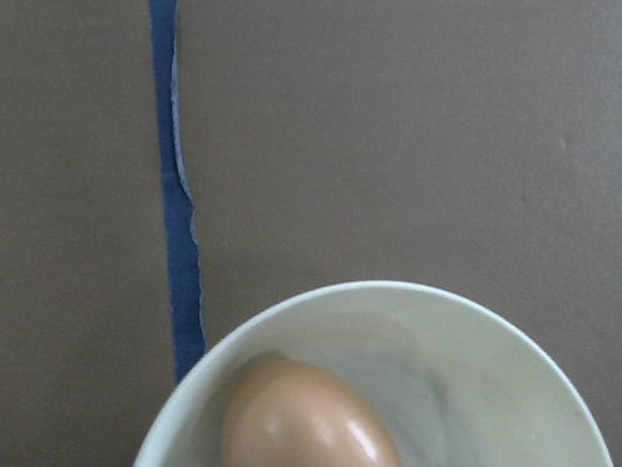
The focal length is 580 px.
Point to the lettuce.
not in the image
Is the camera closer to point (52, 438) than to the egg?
no
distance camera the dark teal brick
not in frame
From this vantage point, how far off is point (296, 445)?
about 14.6 cm
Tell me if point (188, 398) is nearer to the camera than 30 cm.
yes
